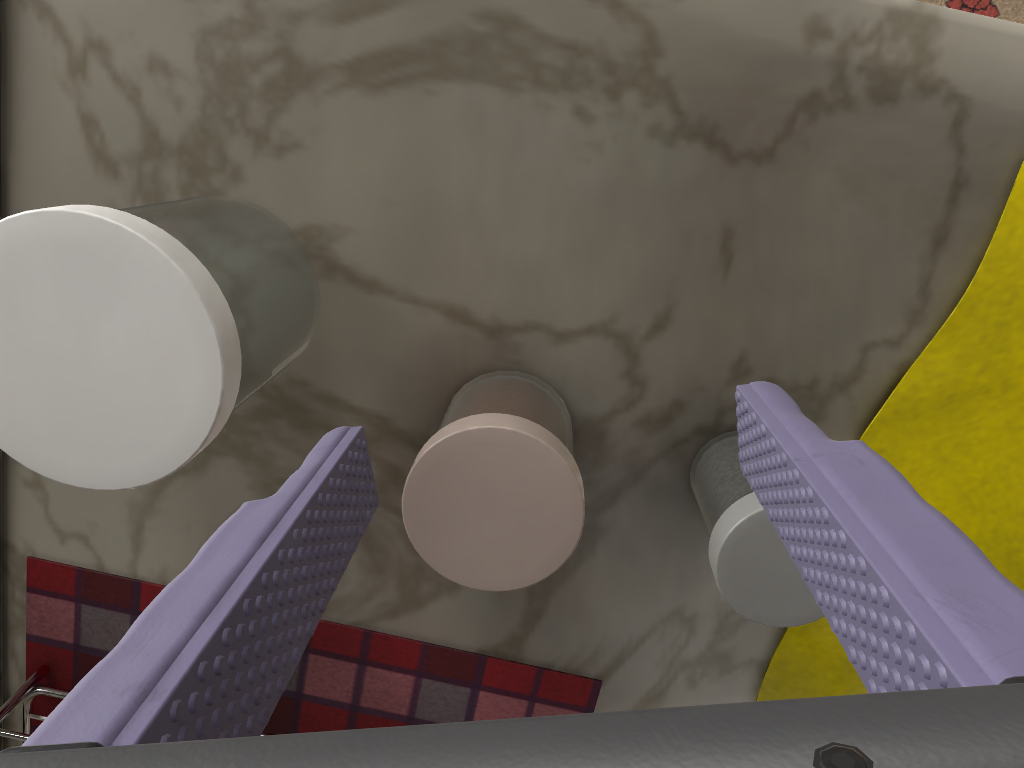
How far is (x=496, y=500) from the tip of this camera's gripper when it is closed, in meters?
0.120

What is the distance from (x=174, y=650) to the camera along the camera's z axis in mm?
114

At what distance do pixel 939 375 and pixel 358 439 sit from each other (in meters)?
0.315

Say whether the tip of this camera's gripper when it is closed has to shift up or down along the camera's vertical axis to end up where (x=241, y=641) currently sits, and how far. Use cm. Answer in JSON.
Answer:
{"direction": "down", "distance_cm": 2.5}

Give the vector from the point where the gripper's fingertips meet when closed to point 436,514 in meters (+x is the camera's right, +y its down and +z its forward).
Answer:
(-0.043, 0.039, 0.118)

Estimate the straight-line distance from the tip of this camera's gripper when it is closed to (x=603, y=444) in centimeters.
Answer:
20.7

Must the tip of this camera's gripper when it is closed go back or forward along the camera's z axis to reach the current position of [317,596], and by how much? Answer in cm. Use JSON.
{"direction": "back", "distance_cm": 4.6}

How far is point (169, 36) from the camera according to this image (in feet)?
1.188

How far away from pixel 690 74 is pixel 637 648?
1.026ft

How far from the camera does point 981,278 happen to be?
1.214ft

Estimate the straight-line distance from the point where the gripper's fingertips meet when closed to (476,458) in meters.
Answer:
0.113

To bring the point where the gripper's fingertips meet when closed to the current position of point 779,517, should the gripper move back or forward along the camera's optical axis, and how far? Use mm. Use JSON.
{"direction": "back", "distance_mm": 44}

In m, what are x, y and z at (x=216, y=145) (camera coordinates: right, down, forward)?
(-0.145, -0.117, 0.376)

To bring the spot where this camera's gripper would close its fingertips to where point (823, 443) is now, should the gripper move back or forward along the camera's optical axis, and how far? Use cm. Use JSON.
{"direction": "back", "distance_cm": 5.3}

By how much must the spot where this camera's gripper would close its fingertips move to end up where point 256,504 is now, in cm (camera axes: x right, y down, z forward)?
(-6.5, 0.9, -4.3)

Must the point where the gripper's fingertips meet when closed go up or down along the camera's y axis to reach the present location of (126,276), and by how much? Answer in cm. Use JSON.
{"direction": "up", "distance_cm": 5.4}

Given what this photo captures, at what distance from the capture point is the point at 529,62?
35.5 centimetres

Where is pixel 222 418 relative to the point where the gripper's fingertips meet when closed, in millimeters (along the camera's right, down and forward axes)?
(-119, -4, 80)

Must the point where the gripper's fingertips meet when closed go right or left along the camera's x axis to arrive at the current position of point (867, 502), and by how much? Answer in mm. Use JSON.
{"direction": "right", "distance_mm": 49}

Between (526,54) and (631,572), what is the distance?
0.278m
